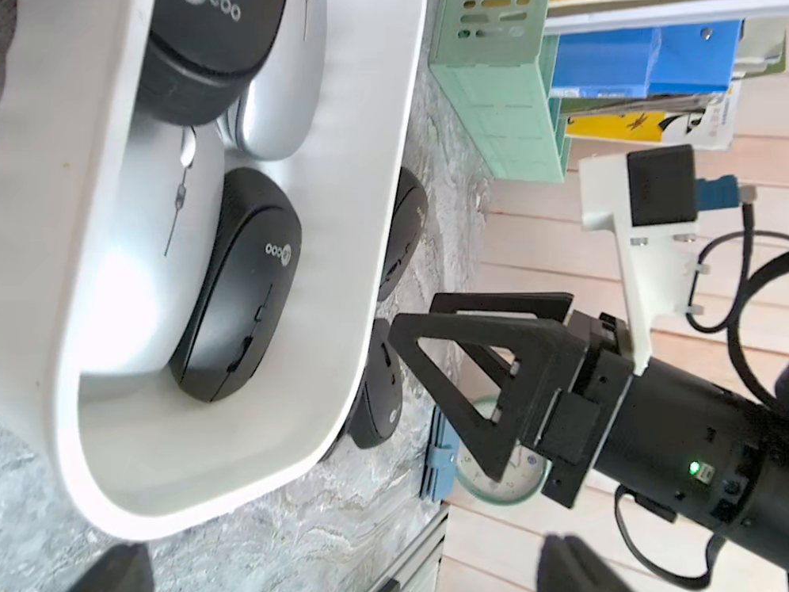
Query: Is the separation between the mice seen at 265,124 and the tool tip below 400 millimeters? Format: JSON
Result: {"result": true}
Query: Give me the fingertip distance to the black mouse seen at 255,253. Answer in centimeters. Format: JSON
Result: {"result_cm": 13.8}
